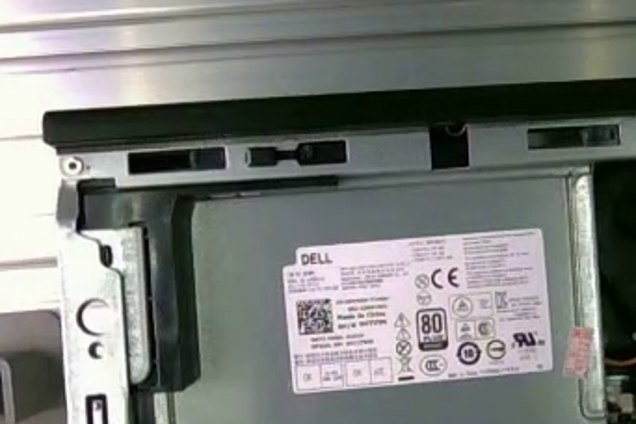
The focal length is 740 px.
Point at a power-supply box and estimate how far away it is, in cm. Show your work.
Pixel: (387, 324)
Opposite edges: (198, 326), (593, 300)
Apparent size = sqrt((593 - 198)^2 + (326 - 300)^2) = 396 px
Physical size: about 11.7 cm
Distance = focal length * physical size / apparent size = 740 * 11.7 / 396 = 21.9 cm
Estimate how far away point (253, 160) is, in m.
0.204
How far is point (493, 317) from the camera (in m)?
0.218
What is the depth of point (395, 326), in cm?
21.7
